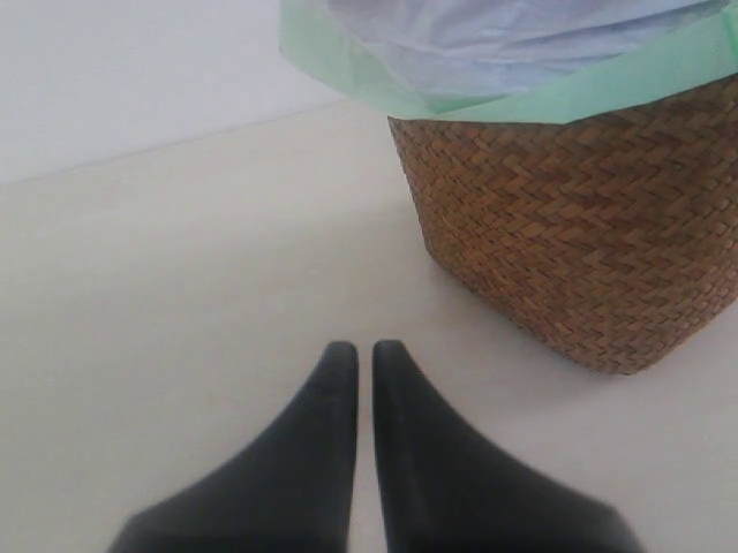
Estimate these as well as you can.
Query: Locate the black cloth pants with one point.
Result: No black cloth pants in view, so I can't say.
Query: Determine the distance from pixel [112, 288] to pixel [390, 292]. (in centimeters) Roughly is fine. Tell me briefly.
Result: The estimated distance from pixel [390, 292] to pixel [112, 288] is 23 centimeters.
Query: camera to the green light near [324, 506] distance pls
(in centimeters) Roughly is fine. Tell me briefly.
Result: I can't spot any green light.
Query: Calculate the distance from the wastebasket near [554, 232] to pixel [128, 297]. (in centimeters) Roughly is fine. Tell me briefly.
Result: The distance separating the wastebasket near [554, 232] and pixel [128, 297] is roughly 34 centimeters.
